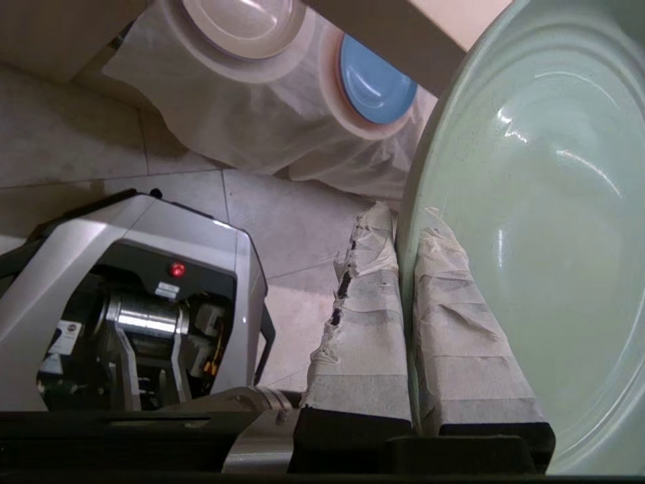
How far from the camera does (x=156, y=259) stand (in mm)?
844

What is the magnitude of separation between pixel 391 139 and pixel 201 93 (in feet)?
1.188

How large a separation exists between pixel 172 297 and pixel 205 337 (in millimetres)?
153

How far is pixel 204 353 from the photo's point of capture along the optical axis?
0.975m

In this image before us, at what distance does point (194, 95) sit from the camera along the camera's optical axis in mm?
688

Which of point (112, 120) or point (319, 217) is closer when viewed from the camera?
point (112, 120)

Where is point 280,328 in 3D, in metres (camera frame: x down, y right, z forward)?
(0.262, -0.122, 1.342)

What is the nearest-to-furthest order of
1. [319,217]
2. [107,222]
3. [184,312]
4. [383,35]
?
[383,35] < [107,222] < [184,312] < [319,217]

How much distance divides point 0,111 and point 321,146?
2.042 ft

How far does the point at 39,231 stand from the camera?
800 millimetres

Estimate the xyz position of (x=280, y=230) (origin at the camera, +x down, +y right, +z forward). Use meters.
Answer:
(-0.032, -0.118, 1.303)

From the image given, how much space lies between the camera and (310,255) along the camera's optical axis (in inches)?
54.17

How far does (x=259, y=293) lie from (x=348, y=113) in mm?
466

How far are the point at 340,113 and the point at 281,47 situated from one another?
0.149 m

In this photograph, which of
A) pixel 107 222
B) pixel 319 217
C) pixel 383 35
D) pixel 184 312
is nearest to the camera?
pixel 383 35

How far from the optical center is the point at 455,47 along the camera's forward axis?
0.321 metres

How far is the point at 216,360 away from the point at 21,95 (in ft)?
2.139

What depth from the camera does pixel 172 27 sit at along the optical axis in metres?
0.599

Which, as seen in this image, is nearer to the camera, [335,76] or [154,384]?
[335,76]

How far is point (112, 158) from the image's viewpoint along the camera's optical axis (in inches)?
40.28

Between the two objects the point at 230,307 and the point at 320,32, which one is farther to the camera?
the point at 230,307

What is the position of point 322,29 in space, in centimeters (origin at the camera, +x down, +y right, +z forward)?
(-34.2, 0.2, 71.4)

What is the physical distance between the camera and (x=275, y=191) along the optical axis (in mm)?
1275
